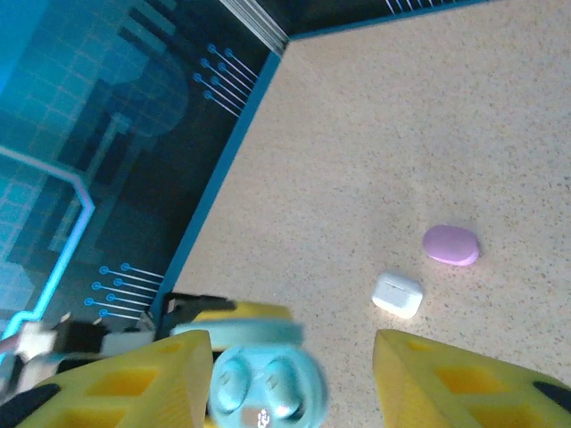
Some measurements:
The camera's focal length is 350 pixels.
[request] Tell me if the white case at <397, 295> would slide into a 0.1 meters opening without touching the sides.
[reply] Yes.
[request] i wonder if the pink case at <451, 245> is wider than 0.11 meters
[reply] No.
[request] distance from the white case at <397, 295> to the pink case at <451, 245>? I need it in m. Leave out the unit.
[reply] 0.083
